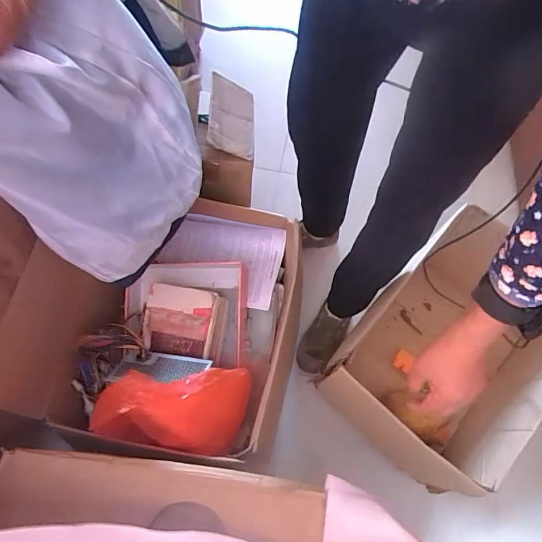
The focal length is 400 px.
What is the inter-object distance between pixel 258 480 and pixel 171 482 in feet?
0.355

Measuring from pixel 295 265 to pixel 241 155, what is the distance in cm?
26.8

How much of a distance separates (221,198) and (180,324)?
1.005 ft

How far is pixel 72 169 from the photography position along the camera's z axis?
0.475 m

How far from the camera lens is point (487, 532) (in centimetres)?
80.2

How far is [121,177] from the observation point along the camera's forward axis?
53.7 cm

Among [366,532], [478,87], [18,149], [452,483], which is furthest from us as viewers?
[452,483]

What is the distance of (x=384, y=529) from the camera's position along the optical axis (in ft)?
1.507

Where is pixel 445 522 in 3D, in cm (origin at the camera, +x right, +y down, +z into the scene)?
(37.7, 54.3, 81.1)

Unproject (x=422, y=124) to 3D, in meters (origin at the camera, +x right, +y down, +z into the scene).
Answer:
(0.218, -0.206, 0.586)

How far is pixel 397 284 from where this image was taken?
0.799 meters

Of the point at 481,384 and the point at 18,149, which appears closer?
the point at 18,149

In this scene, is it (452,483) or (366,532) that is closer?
(366,532)

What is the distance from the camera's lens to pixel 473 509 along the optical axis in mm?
824

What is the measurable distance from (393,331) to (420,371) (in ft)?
1.884

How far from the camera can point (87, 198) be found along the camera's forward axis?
49.1 centimetres

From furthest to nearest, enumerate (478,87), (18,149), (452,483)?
(452,483)
(478,87)
(18,149)

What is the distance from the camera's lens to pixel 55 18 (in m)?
0.457

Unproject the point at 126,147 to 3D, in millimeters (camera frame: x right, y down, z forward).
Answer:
(-188, -158, 546)

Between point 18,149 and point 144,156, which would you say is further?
point 144,156

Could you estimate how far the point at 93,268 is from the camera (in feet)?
1.802

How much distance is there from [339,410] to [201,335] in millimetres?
305

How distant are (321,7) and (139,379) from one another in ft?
2.019
